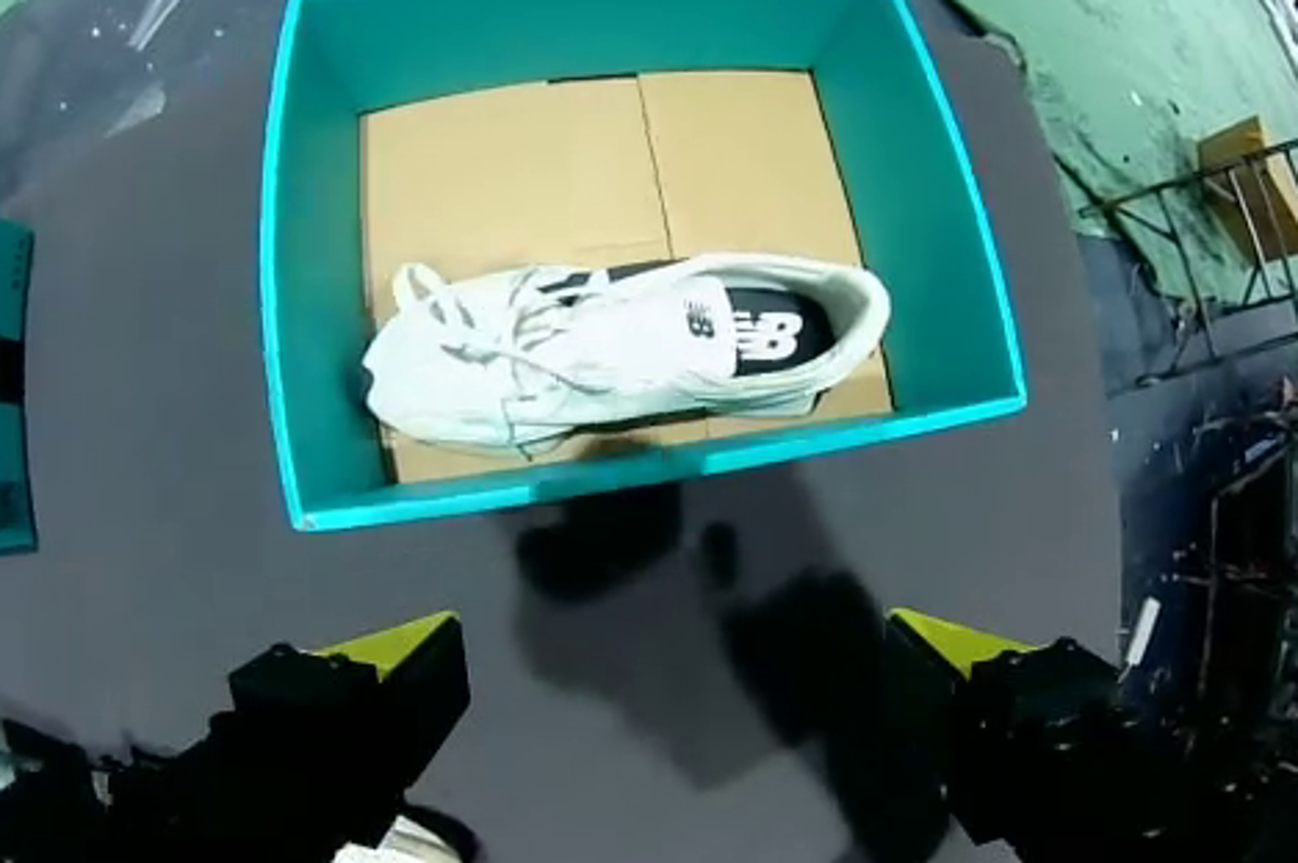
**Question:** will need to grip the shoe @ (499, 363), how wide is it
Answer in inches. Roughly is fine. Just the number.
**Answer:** 3

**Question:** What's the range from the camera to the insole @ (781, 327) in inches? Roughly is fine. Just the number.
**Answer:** 14

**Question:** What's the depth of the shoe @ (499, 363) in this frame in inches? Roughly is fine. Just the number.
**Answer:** 11

